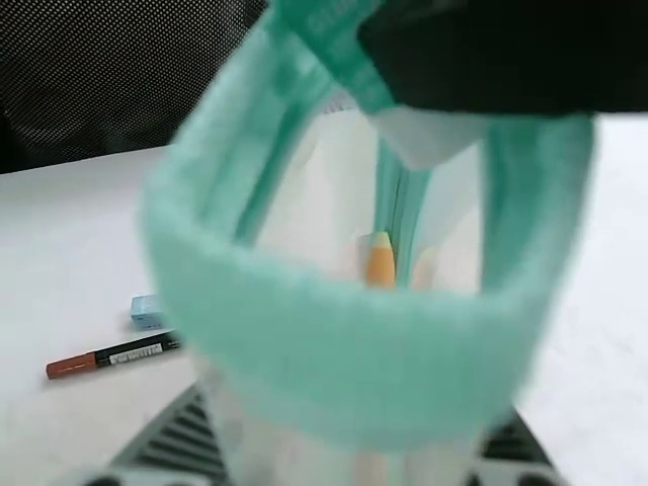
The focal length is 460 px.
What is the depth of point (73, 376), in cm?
26.2
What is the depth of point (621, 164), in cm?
47.1
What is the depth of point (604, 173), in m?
0.457
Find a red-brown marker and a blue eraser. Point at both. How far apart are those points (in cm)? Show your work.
Red-brown marker: pixel (116, 354), depth ≈ 26.8 cm
Blue eraser: pixel (147, 309), depth ≈ 28.6 cm
Offset across the image ≈ 2.6 cm
Depth offset = 28.6 − 26.8 = 1.8 cm
Straight-line distance = √(offset across the image² + depth offset²) = √(2.6² + 1.8²) = 3.2 cm
